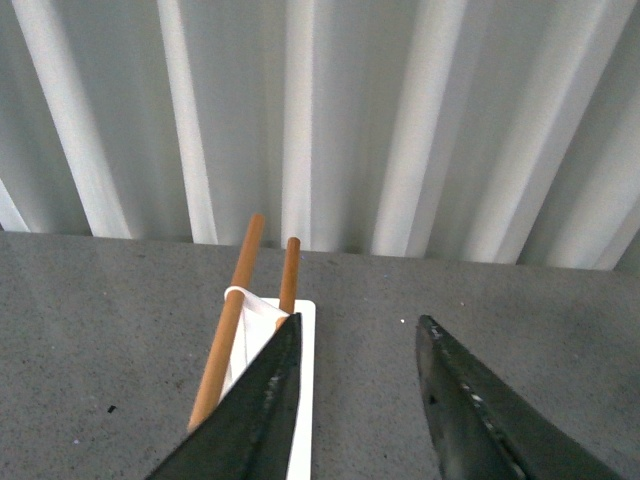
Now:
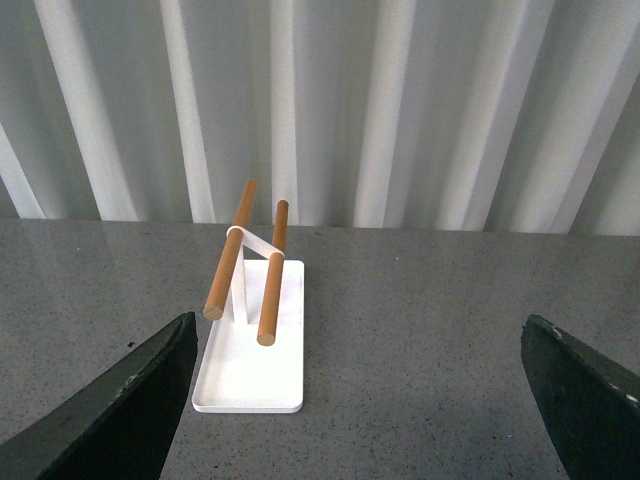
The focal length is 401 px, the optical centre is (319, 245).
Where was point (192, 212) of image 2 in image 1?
[192, 230]
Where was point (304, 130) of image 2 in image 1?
[321, 149]
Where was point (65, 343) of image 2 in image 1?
[35, 404]
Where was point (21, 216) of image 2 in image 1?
[4, 228]
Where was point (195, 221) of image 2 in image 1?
[195, 241]
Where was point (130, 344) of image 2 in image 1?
[110, 409]
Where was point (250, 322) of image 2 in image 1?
hidden
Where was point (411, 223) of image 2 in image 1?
[436, 251]
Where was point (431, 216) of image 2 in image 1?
[459, 244]
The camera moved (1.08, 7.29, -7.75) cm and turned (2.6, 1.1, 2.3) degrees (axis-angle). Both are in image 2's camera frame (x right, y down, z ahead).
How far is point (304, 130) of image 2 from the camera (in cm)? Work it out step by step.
In image 1: (321, 149)
Lens distortion: small
With the camera's turn undone = (321, 149) rotated by (-2.6, -1.1, -2.3) degrees = (310, 168)
Parallax in y = 168 - 130 = 38 px
Pixels from centre = 168 - 245 = -77 px
Depth = (focal length · move down - pixels from centre · move ahead) / parallax = (401 · 7.29 - (-77) · (-7.75)) / 38 = (2923.29 - 596.75) / 38 = 2326.54 / 38 = 61.2 cm
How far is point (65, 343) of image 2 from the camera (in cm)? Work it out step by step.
In image 1: (35, 404)
Lens distortion: small
With the camera's turn undone = (35, 404) rotated by (-2.6, -1.1, -2.3) degrees = (25, 440)
Parallax in y = 440 - 343 = 97 px
Pixels from centre = 440 - 245 = 195 px
Depth = (focal length · move down - pixels from centre · move ahead) / parallax = (401 · 7.29 - 195 · (-7.75)) / 97 = (2923.29 - (-1511.25)) / 97 = 4434.54 / 97 = 45.7 cm
